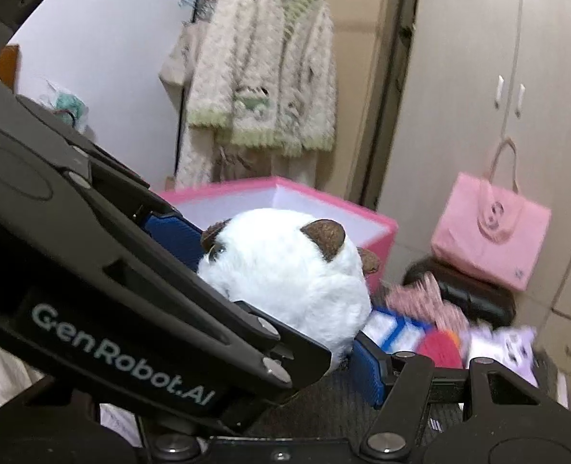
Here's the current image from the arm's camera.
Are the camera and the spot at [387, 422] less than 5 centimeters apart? no
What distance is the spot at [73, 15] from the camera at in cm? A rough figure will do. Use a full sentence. The estimated depth of the spot at [73, 15] from the camera is 104 centimeters.
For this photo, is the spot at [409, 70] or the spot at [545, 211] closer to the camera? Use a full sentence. From the camera's viewpoint, the closer of the spot at [409, 70] and the spot at [545, 211] is the spot at [545, 211].
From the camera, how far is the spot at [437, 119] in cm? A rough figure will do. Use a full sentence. The z-distance from the camera to the spot at [437, 119] is 104 centimeters.
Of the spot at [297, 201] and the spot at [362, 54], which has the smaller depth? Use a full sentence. In the comparison between the spot at [297, 201] and the spot at [362, 54], the closer to the camera is the spot at [297, 201].
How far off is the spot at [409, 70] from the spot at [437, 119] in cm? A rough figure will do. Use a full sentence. A string stretched from the spot at [437, 119] to the spot at [409, 70] would measure 19 centimeters.
